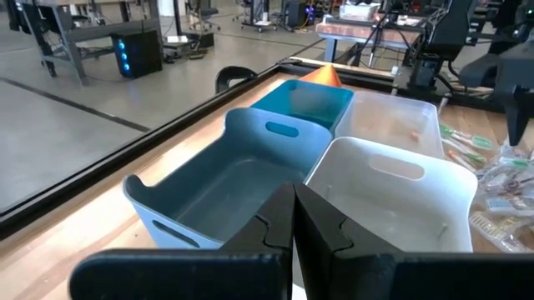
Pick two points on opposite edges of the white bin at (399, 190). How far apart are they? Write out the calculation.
True size ≈ 14.6 cm
Opposite edges: (309, 176), (467, 216)
Apparent size = √((467 − 309)² + (216 − 176)²) = 163 px
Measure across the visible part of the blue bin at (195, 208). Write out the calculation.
True size ≈ 21.4 cm
Opposite edges: (147, 228), (312, 123)
Apparent size = √((312 − 147)² + (228 − 123)²) = 196 px
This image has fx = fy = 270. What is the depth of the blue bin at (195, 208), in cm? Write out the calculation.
Depth = focal length × true size / apparent size = 270 × 21.4 / 196 = 29.5 cm
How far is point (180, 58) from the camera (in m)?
3.96
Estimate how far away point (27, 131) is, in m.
2.09
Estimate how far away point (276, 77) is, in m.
0.72
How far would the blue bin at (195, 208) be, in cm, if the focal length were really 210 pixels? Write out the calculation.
Depth = focal length × true size / apparent size = 210 × 21.4 / 196 = 22.9 cm
